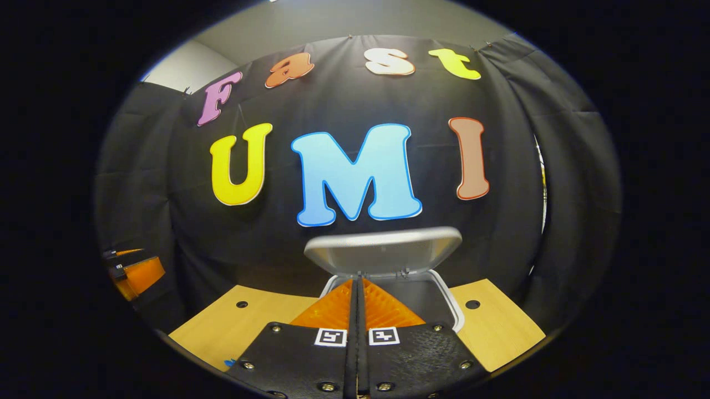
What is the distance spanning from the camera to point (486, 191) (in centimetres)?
47.2

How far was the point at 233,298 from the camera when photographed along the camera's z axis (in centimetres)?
49.9

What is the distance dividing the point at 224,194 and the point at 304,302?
1.719 ft

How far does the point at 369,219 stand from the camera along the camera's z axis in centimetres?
47.6

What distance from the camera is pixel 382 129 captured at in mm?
459

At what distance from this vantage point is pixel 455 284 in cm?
52.6

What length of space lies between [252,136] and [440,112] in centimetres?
62.0

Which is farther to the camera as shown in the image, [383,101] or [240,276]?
[240,276]

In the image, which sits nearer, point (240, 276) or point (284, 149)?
point (284, 149)

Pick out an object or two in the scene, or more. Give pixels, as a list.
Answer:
- raised lid (383, 249)
- tabletop (498, 327)

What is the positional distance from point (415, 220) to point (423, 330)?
1.451ft

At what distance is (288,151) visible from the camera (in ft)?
1.597

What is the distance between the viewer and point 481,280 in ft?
1.709

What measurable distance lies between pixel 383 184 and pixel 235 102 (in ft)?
2.380

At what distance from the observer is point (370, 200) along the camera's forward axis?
0.466 meters

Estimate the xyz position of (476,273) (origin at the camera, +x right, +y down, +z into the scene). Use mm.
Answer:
(460, 299, 519)

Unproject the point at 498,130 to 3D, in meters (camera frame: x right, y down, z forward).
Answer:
(0.516, -0.307, 0.436)
